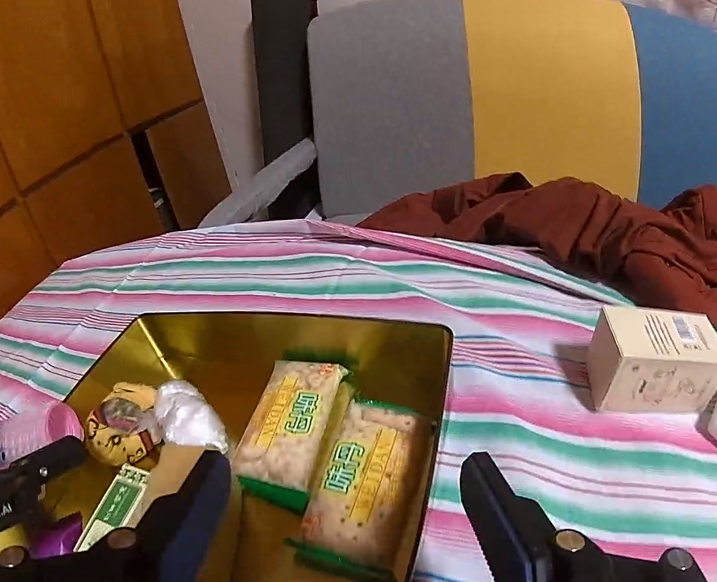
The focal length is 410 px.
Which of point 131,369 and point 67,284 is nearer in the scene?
point 131,369

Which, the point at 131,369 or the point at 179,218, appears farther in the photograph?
the point at 179,218

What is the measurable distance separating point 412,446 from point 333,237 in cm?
30.5

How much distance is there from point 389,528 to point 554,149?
32.93 inches

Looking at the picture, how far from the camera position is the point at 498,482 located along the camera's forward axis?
92mm

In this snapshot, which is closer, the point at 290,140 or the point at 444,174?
the point at 444,174

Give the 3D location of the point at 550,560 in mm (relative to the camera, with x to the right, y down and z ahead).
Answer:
(40, 52, 63)

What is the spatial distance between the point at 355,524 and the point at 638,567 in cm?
15.2

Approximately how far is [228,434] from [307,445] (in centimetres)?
7.2

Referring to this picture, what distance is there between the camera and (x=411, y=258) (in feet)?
1.359

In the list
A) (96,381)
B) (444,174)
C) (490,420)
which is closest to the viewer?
(490,420)

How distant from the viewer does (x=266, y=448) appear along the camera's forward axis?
0.764 feet

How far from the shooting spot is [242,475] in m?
0.225

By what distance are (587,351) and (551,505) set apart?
13.8cm

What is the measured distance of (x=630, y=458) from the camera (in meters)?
0.199

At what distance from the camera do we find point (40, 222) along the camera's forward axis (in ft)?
2.385

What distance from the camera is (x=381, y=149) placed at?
0.914 m

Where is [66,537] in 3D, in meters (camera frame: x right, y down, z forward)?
(-0.178, 0.142, 0.166)

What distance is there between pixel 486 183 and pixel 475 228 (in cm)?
13.7

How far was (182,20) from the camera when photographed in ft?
3.529

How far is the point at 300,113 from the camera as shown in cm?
102.6

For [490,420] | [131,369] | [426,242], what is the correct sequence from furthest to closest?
[426,242] → [131,369] → [490,420]

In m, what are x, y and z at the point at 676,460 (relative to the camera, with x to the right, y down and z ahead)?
(0.208, 0.099, 0.188)
